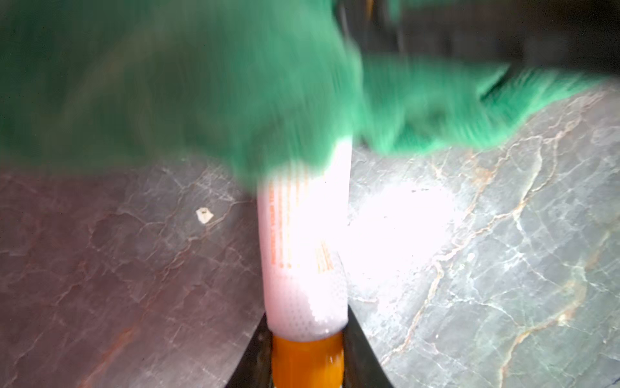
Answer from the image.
Camera distance of point (542, 324), in centimetres?
12.2

Checking: how far is point (565, 187) from my camera right now, in centimetres?
11.6

Roughly how far is point (468, 376) from point (391, 167) in the actual scene, in centimetres?
11.9

